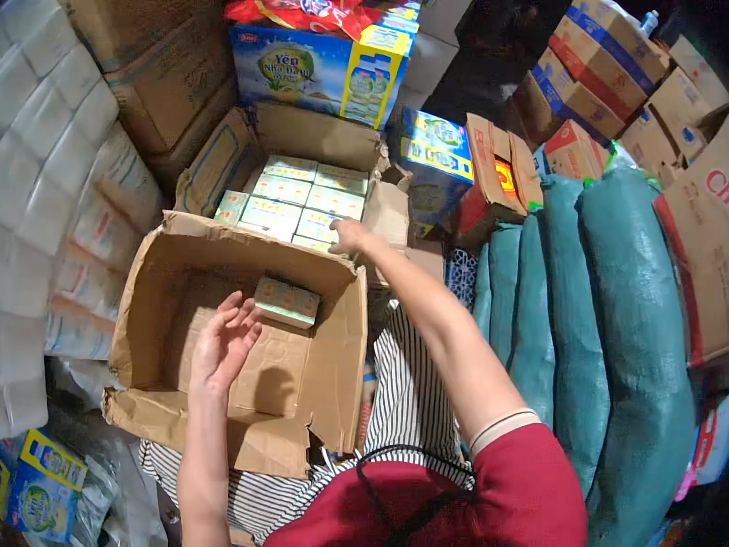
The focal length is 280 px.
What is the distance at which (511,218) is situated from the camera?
0.837m

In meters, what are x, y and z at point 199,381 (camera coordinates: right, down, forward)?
(-0.189, 0.126, 0.268)

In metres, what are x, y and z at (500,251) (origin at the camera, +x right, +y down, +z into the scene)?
(0.465, -0.073, 0.879)

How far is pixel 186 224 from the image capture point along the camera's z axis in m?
0.363

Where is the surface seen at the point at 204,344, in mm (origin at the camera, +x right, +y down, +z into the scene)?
(-186, 84, 283)

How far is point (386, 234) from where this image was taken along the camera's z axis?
568 mm

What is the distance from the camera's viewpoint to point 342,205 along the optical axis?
68.3 centimetres

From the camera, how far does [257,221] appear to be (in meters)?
0.619

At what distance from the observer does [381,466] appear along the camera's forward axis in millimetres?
372

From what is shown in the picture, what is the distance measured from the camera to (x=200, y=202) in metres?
0.544

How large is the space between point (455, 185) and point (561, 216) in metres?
0.308

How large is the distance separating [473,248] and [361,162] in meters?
0.626

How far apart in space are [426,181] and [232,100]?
21.84 inches

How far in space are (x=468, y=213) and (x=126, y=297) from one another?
1.050 meters

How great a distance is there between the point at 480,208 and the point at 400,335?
0.735 meters

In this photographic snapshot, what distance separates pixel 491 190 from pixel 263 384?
0.872m

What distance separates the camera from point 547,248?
2.117ft

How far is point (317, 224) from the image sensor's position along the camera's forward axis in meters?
0.648
